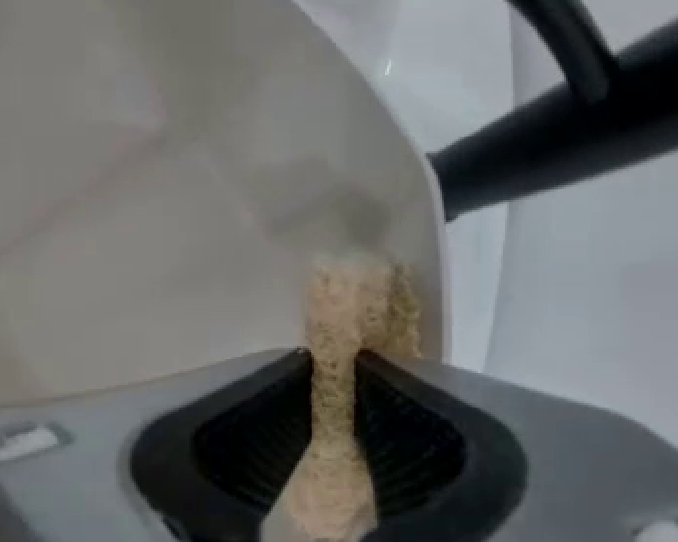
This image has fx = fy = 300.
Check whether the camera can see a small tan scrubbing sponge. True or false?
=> true
